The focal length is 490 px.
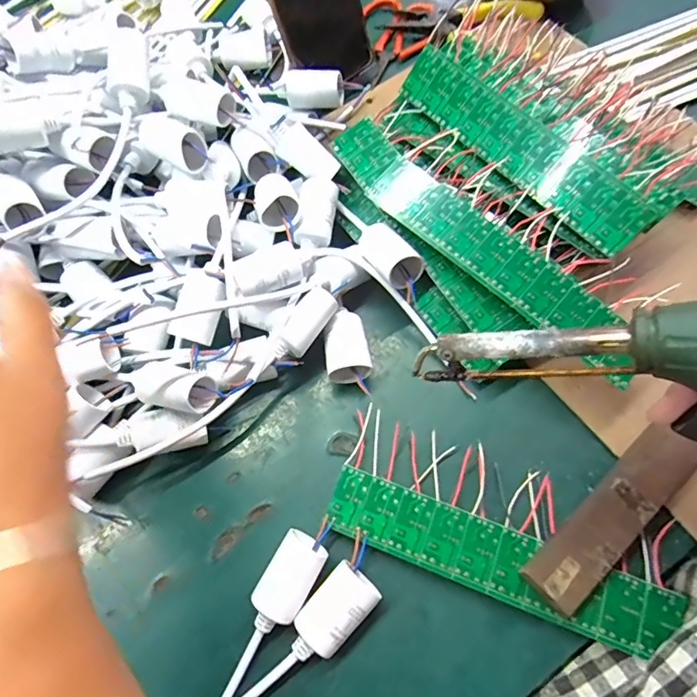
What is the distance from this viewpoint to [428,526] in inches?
11.68

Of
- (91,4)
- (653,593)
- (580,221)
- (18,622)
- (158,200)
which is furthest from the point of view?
(91,4)

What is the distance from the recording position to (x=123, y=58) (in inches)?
13.99

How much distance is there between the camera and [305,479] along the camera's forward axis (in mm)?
325

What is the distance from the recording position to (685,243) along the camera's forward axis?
1.211 feet

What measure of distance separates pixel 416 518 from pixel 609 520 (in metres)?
0.108

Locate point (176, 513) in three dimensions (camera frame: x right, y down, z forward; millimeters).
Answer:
(-111, 107, 320)

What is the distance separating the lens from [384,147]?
36.3 cm

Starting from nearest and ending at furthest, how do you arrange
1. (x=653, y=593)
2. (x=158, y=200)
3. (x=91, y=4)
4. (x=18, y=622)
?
(x=18, y=622) < (x=653, y=593) < (x=158, y=200) < (x=91, y=4)

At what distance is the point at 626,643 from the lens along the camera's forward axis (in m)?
0.269

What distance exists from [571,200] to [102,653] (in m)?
0.353

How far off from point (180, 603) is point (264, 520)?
0.222 feet

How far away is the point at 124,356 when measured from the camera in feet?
1.113

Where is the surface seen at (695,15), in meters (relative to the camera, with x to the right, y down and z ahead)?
(0.296, -0.284, 0.422)

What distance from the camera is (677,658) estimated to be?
0.742ft

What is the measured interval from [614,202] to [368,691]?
326mm

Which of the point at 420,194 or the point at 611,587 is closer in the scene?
the point at 611,587

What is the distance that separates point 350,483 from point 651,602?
7.07 inches

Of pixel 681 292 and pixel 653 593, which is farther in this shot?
pixel 681 292

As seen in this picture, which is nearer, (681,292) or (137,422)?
(137,422)

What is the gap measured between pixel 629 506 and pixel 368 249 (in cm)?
22.6

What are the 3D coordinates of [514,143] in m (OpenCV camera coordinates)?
(0.115, -0.142, 0.341)

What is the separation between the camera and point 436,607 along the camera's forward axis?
0.957 feet
